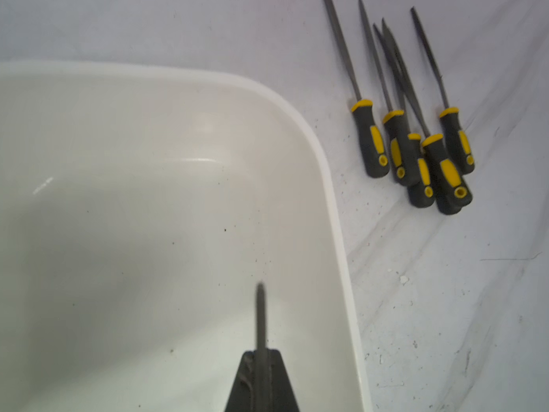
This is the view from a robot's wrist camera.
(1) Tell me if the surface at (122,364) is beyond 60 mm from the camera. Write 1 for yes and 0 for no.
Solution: 1
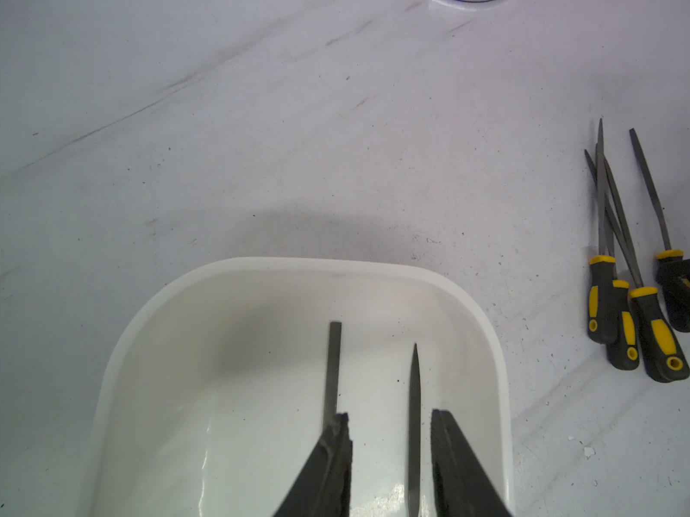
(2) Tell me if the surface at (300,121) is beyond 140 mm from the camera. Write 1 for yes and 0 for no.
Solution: 1
